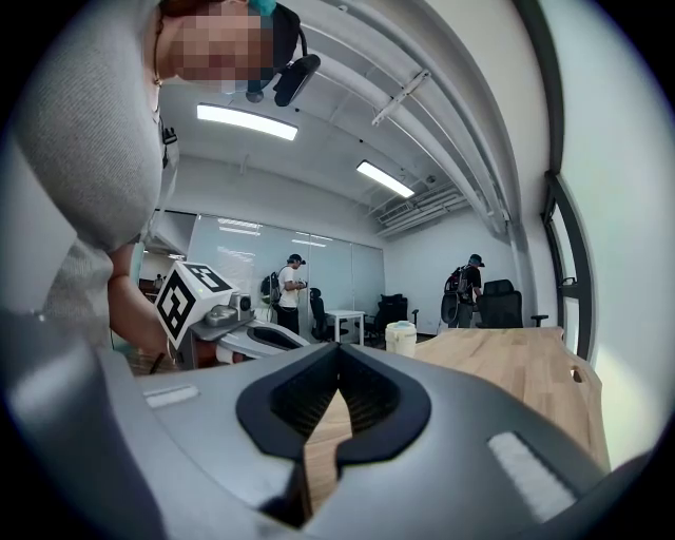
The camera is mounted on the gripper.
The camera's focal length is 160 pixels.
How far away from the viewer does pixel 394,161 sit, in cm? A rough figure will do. 255 cm
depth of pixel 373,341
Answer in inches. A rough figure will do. 127 in
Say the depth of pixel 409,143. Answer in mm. 2034 mm
